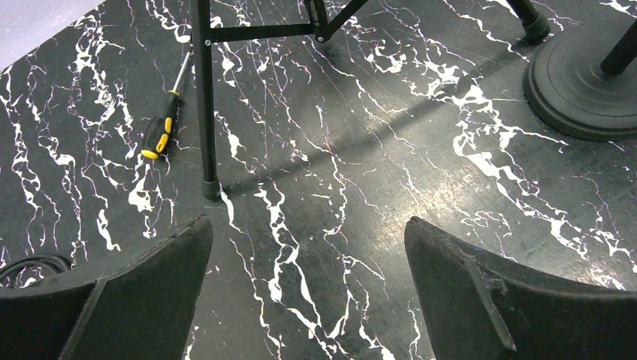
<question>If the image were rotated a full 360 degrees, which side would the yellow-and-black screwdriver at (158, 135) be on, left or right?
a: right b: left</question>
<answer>b</answer>
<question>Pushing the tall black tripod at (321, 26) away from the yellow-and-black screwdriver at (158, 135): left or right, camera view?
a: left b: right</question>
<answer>b</answer>
